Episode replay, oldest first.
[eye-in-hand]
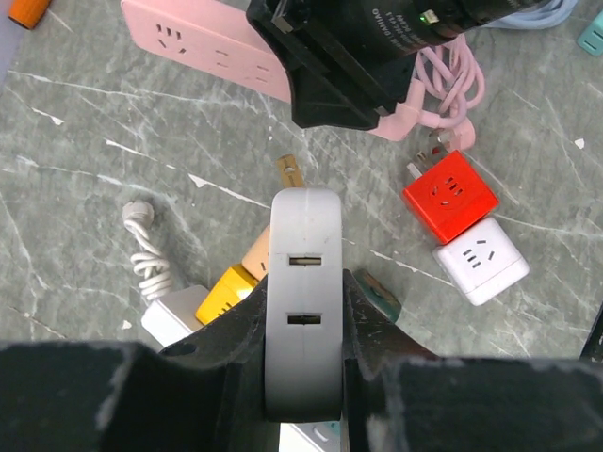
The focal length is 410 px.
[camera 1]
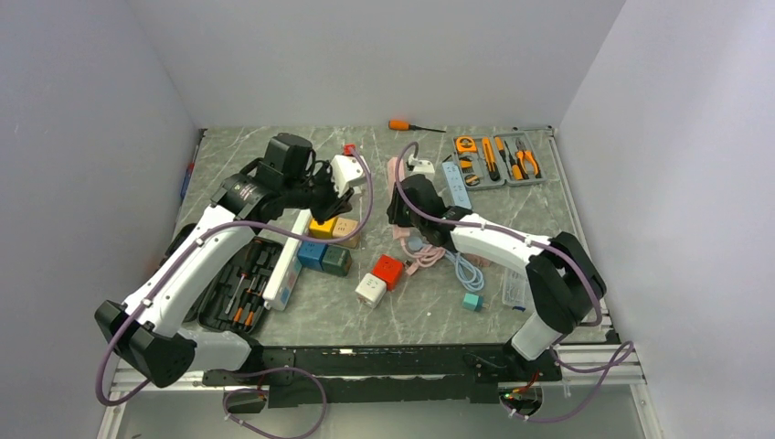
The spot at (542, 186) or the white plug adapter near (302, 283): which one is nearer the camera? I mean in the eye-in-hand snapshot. The white plug adapter near (302, 283)
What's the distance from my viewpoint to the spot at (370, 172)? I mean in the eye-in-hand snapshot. ~410 mm
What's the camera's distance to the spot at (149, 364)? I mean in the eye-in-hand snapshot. ~35 mm
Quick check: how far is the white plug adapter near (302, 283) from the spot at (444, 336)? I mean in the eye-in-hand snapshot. ~338 mm
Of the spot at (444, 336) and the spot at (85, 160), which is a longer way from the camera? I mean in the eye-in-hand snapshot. The spot at (85, 160)
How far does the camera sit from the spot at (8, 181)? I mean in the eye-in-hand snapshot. ~508 mm
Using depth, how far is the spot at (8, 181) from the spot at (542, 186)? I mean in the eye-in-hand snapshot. ~594 mm
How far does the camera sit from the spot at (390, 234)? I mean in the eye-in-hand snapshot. ~402 mm
